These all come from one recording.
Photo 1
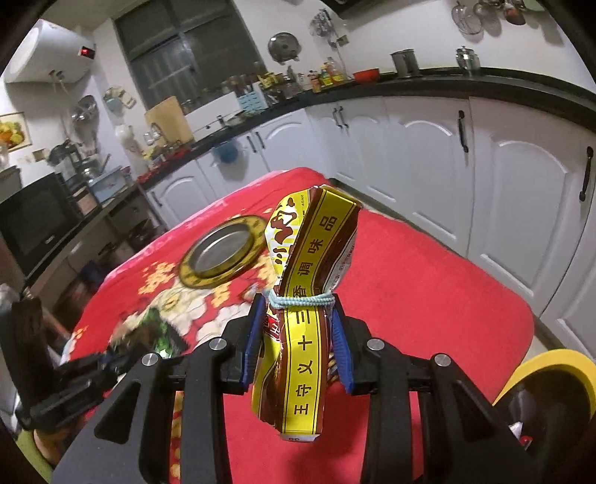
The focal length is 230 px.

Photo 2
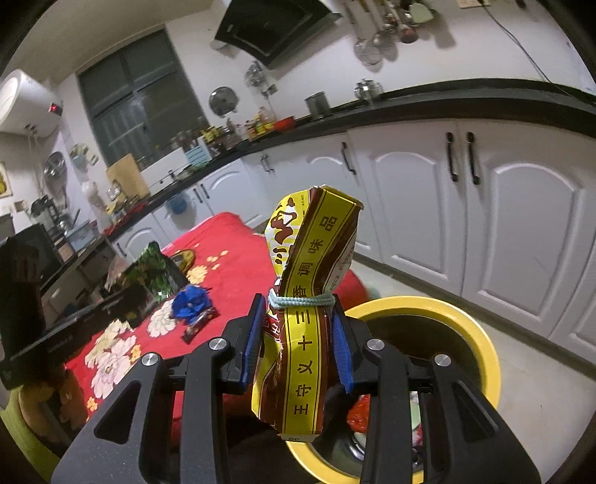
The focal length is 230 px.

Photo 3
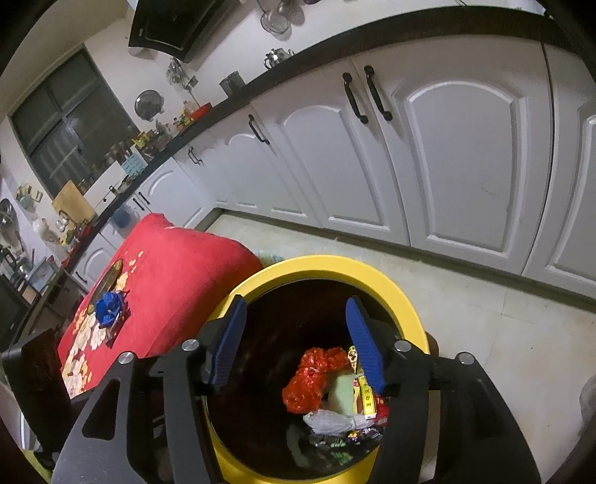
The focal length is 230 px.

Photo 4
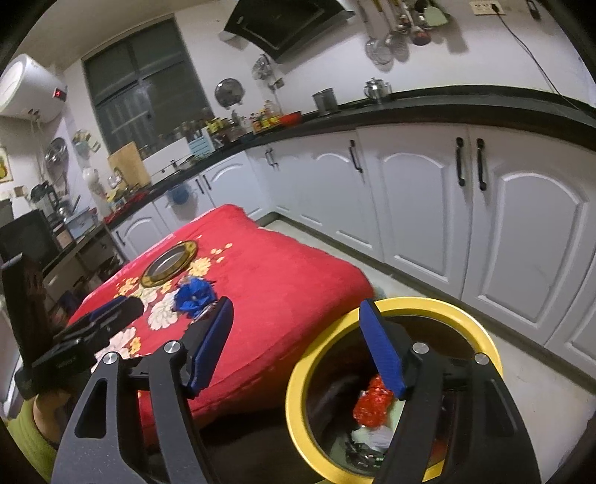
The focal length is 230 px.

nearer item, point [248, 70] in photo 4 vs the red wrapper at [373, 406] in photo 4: the red wrapper at [373, 406] in photo 4
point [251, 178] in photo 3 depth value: 103.6 cm
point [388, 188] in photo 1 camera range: 105.7 cm
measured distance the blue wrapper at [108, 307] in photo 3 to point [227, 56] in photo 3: 158.4 cm
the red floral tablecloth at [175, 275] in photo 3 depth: 29.2 cm
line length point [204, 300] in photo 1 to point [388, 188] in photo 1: 102.0 cm
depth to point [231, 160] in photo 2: 168.6 cm
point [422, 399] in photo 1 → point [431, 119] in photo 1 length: 77.5 cm
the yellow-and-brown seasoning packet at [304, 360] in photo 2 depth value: 9.1 cm
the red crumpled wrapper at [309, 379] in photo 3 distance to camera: 30.5 cm
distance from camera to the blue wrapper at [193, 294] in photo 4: 35.2 cm
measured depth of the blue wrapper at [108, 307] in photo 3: 29.4 cm
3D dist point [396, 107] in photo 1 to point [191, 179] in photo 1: 130.1 cm
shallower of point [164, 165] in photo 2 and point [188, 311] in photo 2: point [188, 311] in photo 2
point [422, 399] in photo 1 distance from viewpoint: 6.0 cm
